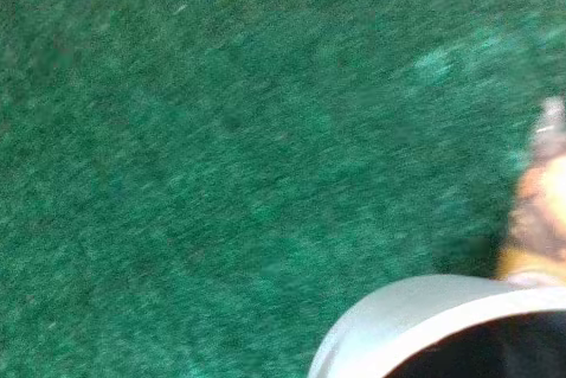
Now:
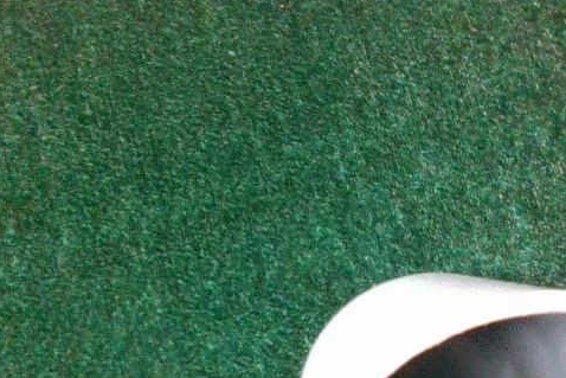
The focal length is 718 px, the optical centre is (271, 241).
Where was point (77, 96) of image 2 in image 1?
out of view
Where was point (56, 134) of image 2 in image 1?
out of view
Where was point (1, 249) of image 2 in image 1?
out of view
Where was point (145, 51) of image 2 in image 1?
out of view
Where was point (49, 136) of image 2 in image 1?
out of view
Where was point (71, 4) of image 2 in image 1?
out of view
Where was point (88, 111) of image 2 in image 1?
out of view
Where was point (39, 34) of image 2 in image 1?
out of view
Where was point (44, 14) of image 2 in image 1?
out of view
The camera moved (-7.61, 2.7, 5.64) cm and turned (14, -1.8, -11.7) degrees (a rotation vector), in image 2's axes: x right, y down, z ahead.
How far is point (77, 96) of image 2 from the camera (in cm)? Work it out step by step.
Match in image 1: out of view, so can't triangulate
Estimated depth ≈ 22.5 cm
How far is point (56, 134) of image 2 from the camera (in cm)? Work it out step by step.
Match in image 1: out of view, so can't triangulate
Estimated depth ≈ 22.5 cm
